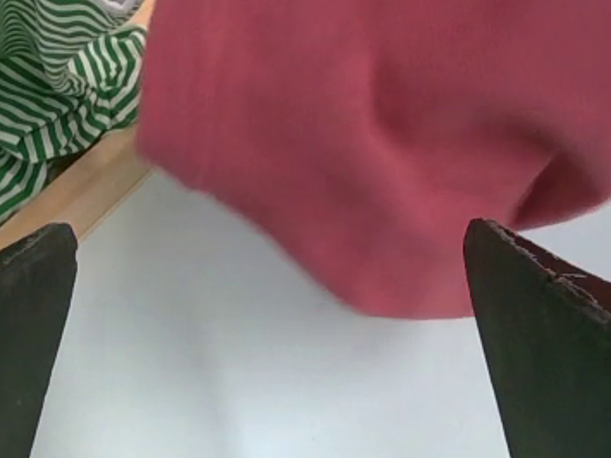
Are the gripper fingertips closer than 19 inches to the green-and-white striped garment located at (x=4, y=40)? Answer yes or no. Yes.
